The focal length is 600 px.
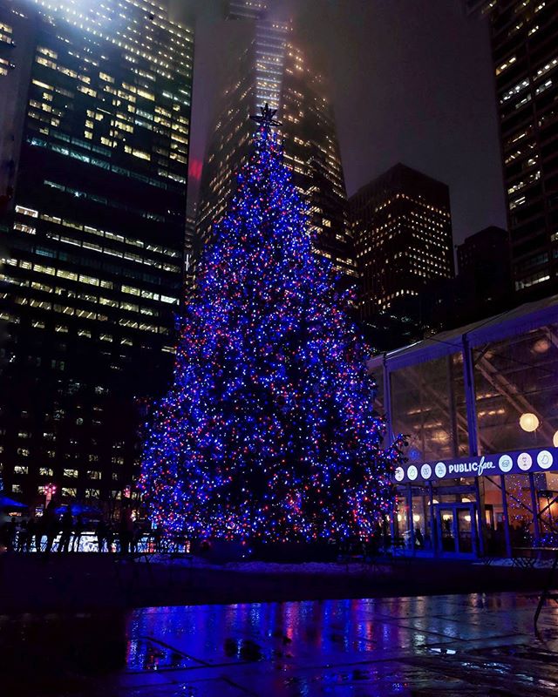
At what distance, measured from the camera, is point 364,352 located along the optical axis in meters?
19.6

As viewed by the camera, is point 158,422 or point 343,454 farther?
point 158,422

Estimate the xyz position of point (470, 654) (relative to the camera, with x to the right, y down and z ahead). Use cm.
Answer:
(201, 322, 628)

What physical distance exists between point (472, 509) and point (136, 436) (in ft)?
116

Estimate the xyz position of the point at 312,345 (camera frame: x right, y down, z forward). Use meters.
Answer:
(1.01, -0.09, 18.08)

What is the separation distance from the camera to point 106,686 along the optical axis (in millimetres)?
4777

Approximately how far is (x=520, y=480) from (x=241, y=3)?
28106 mm

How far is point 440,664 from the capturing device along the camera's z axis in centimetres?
580

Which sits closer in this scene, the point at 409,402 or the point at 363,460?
the point at 363,460

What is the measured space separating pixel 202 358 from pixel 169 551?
8.69 meters

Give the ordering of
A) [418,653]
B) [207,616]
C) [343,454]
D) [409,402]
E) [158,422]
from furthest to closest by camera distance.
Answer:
[409,402], [158,422], [343,454], [207,616], [418,653]

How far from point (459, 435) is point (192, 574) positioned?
17315 mm

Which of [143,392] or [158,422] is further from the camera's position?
[143,392]

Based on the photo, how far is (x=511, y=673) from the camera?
18.0 feet

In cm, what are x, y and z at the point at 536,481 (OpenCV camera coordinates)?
(1056, 545, 2452)

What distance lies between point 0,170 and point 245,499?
1176cm

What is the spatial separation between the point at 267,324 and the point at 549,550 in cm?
1397

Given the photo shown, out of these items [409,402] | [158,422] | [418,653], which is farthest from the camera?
[409,402]

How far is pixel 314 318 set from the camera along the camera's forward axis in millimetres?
18594

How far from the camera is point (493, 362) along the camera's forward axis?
2697 cm

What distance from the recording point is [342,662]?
19.1 ft

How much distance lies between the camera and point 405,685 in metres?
5.00

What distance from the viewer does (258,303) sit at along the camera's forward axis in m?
18.4
